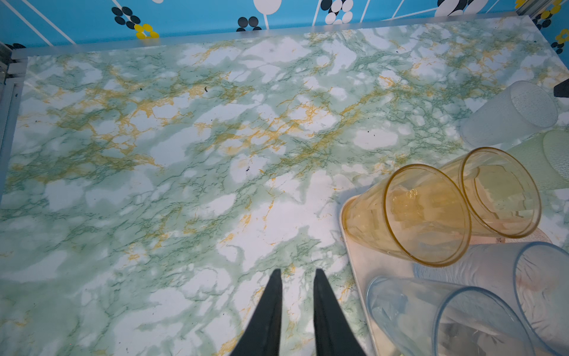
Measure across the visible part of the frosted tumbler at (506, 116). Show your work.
Actual span ≈ 7.1 cm
Edges: (498, 94), (515, 138)
Apparent span = sqrt((515 - 498)^2 + (138 - 94)^2) = 47 px
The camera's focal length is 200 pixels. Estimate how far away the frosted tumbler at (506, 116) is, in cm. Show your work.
Distance = focal length * actual span / apparent span = 200 * 7.1 / 47 = 30.2 cm
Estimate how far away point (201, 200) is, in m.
0.293
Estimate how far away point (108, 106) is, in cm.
32.0
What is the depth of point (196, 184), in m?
0.299
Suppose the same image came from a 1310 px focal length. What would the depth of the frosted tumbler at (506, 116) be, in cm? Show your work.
Distance = focal length * actual span / apparent span = 1310 * 7.1 / 47 = 197.9 cm
